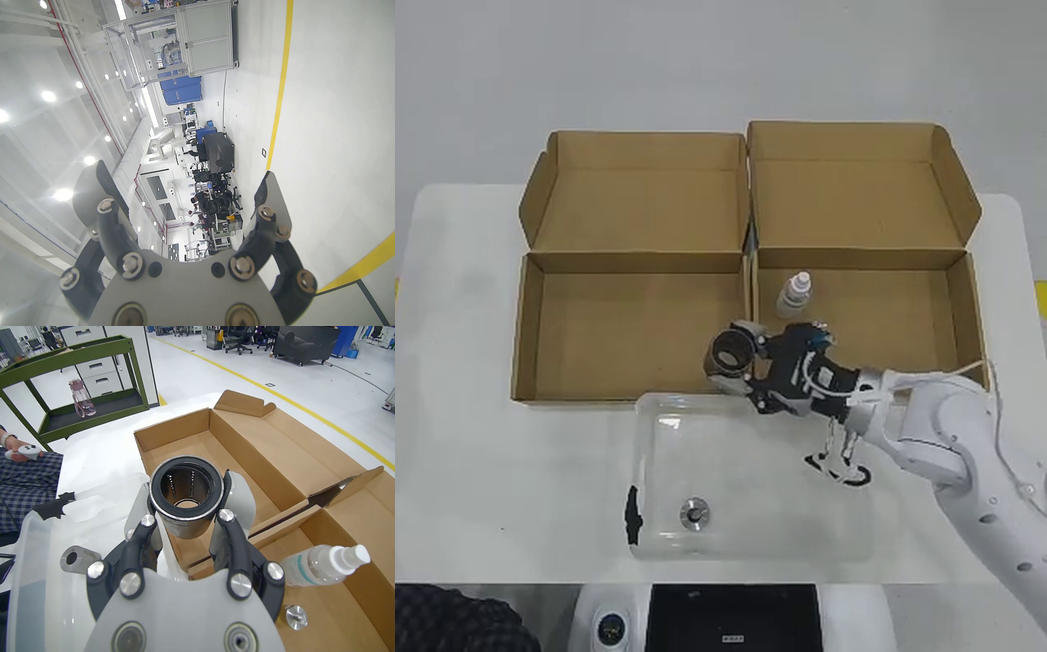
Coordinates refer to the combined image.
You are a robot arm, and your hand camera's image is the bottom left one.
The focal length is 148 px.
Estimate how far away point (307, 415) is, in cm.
153.8
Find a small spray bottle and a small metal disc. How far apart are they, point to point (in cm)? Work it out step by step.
Small spray bottle: at (320, 564), depth: about 13.4 cm
Small metal disc: at (296, 616), depth: about 15.1 cm
Offset in the image plane: about 7.2 cm
Depth offset = 15.1 - 13.4 = 1.7 cm
Straight-line distance = sqrt(offset in the image plane^2 + depth offset^2) = sqrt(7.2^2 + 1.7^2) = 7.4 cm
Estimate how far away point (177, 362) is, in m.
2.967
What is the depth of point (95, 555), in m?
0.246
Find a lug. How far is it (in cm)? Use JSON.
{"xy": [76, 558], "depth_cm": 22.4}
